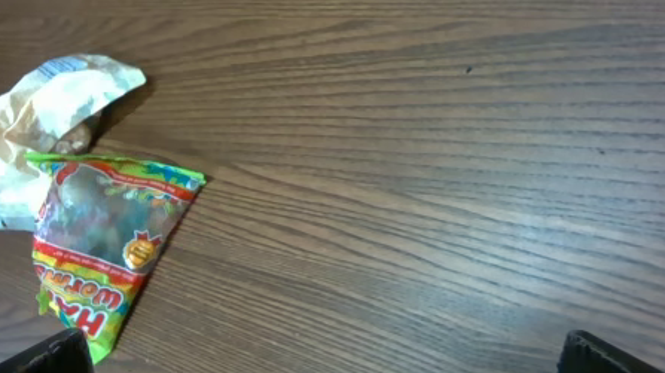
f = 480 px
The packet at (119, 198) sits 310 mm from the gripper's fingertips.
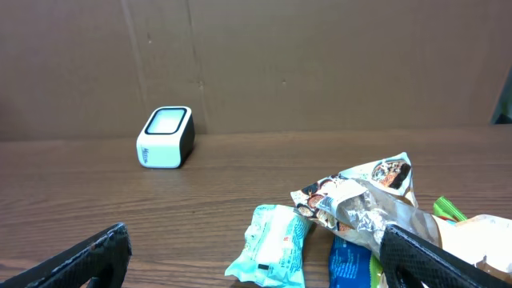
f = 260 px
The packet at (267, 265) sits 181 mm from the gripper's fingertips.
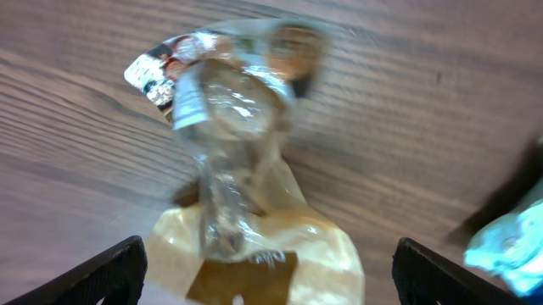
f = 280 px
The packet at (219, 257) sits 96 mm from the gripper's fingertips.
